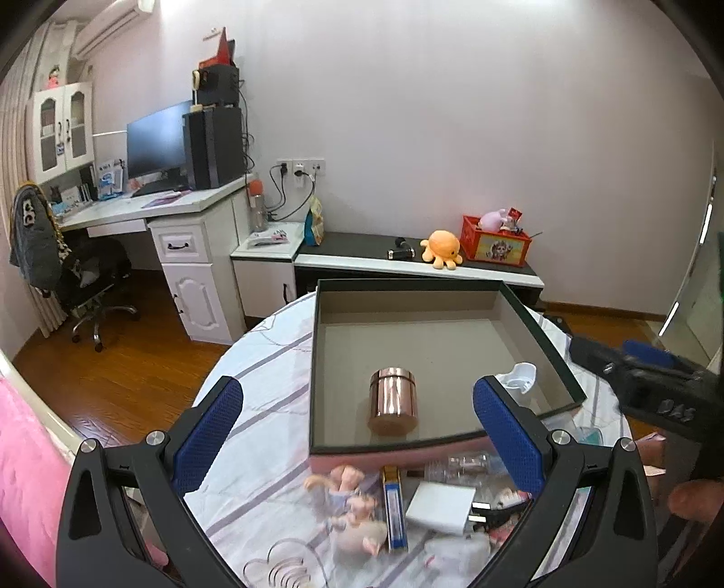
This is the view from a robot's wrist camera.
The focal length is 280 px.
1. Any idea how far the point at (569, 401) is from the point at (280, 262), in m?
1.115 metres
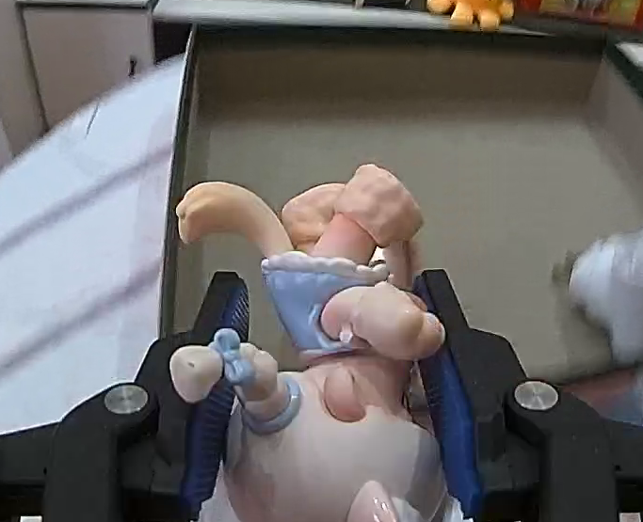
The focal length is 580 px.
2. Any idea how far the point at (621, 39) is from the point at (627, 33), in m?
0.047 metres
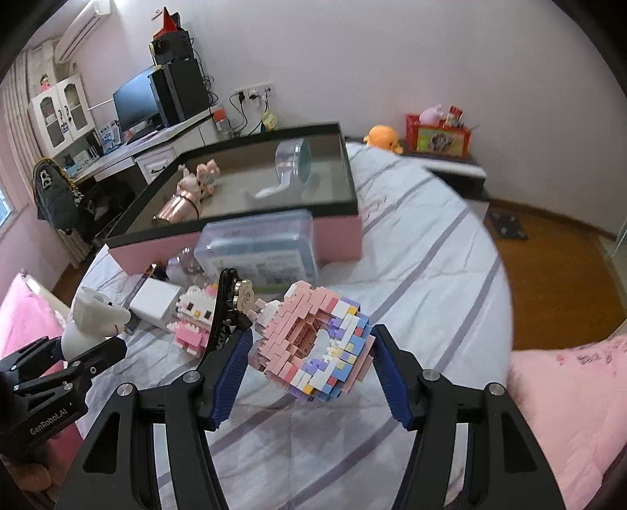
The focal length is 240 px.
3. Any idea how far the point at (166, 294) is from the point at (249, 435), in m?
0.135 metres
